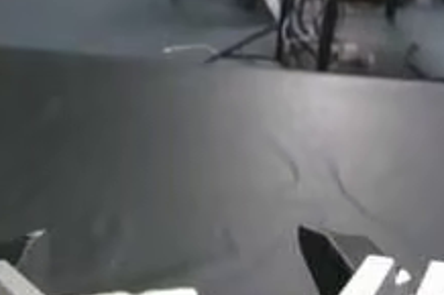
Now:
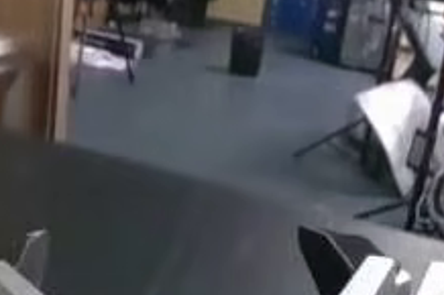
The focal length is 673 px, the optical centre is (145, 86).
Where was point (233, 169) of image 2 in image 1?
[113, 23]
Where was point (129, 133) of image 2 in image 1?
[5, 4]
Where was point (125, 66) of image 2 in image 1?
out of view
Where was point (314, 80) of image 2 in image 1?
out of view
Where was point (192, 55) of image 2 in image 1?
out of view
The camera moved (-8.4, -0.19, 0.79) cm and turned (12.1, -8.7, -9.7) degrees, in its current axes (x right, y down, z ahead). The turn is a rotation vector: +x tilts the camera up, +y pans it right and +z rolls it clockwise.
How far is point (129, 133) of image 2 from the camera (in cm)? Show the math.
Match in image 1: (5, 4)
Lens distortion: small
Corrected for the turn = (5, 4) rotated by (-12.1, 8.7, 9.7) degrees = (113, 133)
Parallax in x = 113 - 129 = -16 px
Pixels from centre = 113 - 145 = -32 px
Depth = (focal length * move right - pixels from centre * move ahead) / parallax = (673 * (-8.4) - (-32) * 0.79) / (-16) = (-5653.2 - (-25.28)) / (-16) = -5627.92 / (-16) = 351.7 cm
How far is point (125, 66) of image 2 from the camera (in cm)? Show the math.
Match in image 1: out of view, so can't triangulate
Depth by eye: about 499.7 cm
